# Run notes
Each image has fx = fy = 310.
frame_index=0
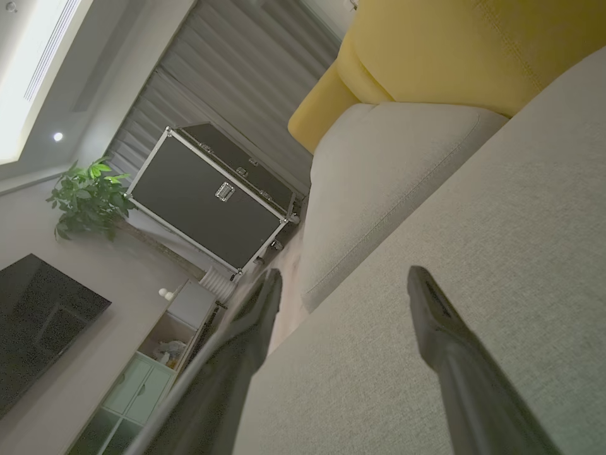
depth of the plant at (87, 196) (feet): 10
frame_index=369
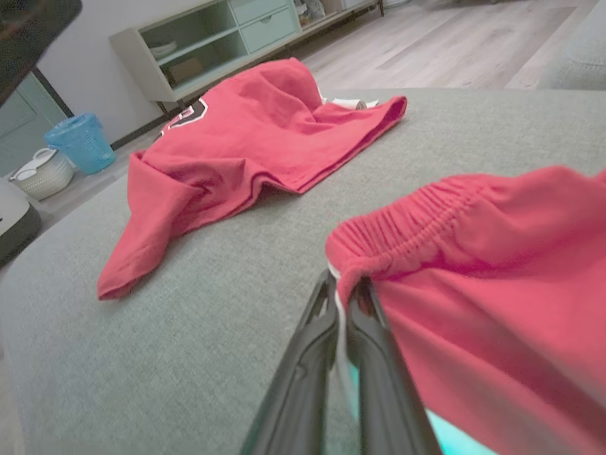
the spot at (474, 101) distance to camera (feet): 1
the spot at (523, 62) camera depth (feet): 4
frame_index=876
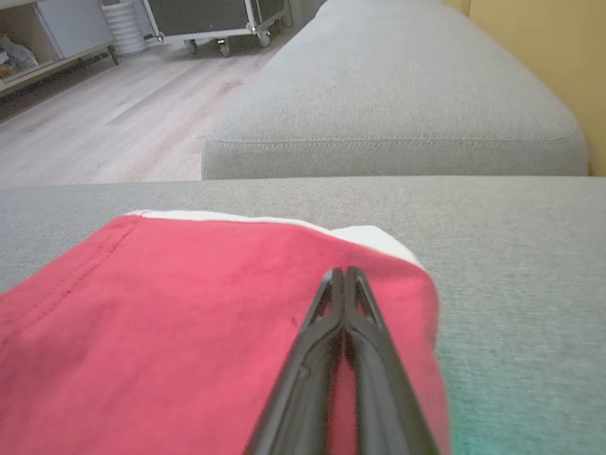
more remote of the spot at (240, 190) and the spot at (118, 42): spot at (118, 42)
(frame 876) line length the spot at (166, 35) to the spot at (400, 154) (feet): 8
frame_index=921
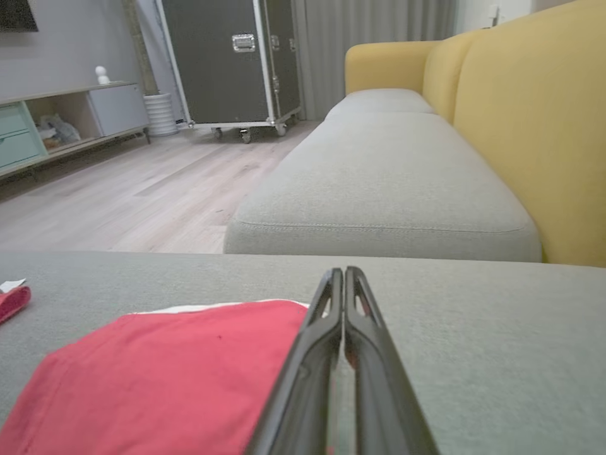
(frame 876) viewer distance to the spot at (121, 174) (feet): 4
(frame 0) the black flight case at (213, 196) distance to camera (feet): 9
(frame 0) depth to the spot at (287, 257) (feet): 8
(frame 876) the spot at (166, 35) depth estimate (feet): 8
